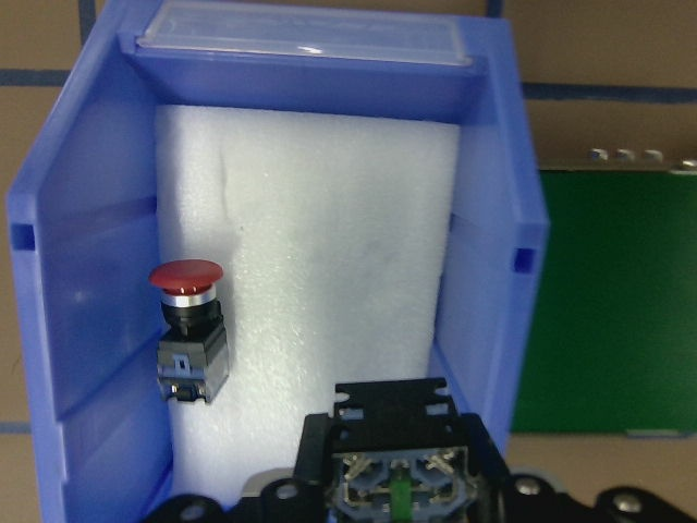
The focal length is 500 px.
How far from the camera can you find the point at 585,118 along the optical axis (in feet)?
1.042

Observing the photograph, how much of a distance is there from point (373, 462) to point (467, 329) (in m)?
0.126

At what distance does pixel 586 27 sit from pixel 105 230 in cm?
29.6

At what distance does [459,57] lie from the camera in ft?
0.776

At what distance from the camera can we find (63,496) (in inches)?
8.67

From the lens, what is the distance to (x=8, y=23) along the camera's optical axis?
30.0 centimetres

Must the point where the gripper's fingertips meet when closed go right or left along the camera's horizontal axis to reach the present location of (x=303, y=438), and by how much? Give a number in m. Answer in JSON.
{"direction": "left", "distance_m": 0.026}

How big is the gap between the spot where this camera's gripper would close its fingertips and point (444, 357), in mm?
124

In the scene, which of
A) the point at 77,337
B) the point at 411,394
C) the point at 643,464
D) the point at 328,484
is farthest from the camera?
the point at 643,464

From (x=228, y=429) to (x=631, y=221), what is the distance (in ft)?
0.841

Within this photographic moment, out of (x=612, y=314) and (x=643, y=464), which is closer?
(x=612, y=314)

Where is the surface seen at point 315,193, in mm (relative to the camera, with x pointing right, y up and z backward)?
(-20, 39, -281)

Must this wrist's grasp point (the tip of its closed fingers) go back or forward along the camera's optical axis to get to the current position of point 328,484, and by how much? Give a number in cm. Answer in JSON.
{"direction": "back", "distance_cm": 2.8}

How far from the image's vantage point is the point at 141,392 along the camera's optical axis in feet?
0.927

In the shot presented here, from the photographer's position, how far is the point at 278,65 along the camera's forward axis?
23.6 cm

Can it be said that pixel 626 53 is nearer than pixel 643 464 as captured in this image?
Yes

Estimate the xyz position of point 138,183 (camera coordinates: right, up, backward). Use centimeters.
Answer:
(-11.2, 4.2, -26.7)

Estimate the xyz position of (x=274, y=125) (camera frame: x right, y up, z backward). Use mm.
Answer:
(-42, 75, -275)

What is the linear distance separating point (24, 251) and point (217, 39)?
4.93 inches

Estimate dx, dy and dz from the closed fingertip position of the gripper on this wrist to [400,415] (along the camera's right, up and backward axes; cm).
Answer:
(0.2, 1.3, 1.4)

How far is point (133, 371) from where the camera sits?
0.894 ft

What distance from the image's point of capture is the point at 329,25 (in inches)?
9.61

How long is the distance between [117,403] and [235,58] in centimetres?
18.1

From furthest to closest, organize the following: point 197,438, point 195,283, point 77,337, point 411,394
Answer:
1. point 197,438
2. point 195,283
3. point 77,337
4. point 411,394

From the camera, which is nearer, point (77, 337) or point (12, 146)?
point (77, 337)

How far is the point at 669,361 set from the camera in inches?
11.02

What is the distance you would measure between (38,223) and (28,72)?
0.171m
